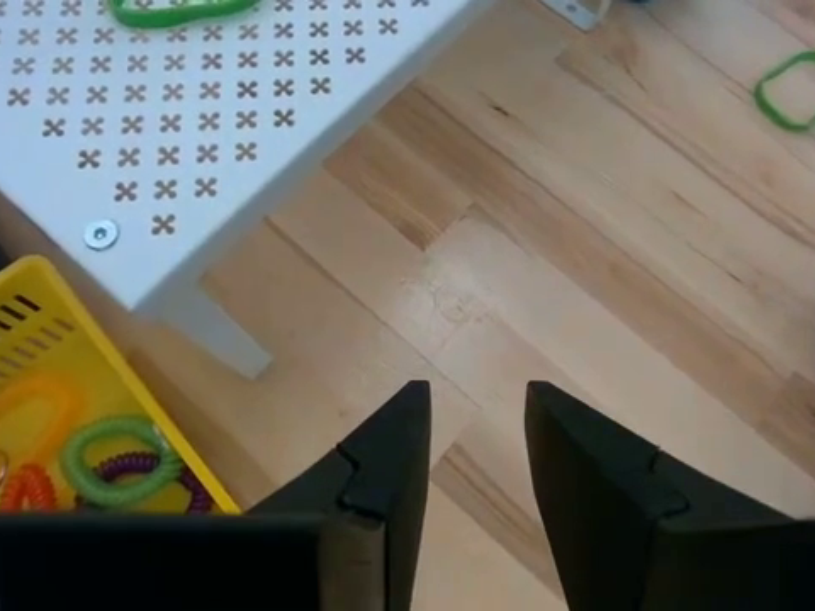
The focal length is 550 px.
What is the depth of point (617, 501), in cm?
6.5
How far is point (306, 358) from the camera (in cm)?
28.5
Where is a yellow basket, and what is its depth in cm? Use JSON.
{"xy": [16, 331], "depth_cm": 25.3}
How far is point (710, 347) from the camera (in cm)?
30.1
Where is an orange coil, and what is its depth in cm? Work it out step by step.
Location: (28, 493)
Opposite edges: (4, 488), (52, 486)
Span in pixels = √((52 - 4)² + (488 - 486)²) = 48 px
Real span ≈ 2.1 cm
Depth = focal length × real span / span in pixels = 550 × 2.1 / 48 = 24.1 cm
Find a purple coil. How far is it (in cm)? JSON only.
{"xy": [133, 464], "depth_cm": 25.7}
